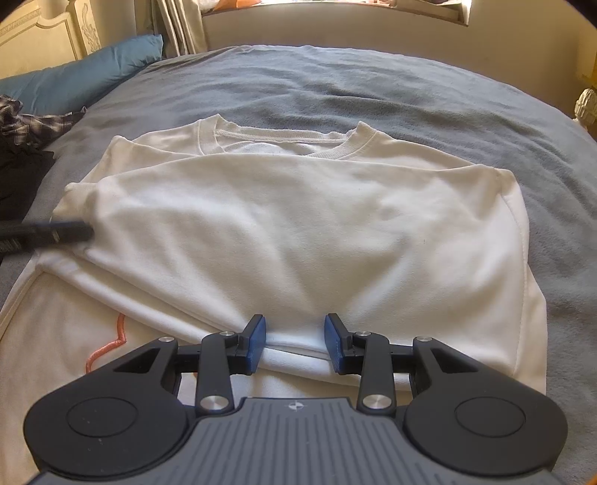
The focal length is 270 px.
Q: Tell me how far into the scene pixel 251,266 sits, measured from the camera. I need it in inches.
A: Approximately 7.0 inches
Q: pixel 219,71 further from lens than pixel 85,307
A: Yes
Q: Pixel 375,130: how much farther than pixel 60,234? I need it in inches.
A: Approximately 2.6 inches
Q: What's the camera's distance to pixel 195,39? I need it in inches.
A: Approximately 45.1 inches
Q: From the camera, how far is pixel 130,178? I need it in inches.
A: Approximately 9.5 inches
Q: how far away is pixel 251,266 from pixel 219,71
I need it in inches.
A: Approximately 21.6 inches
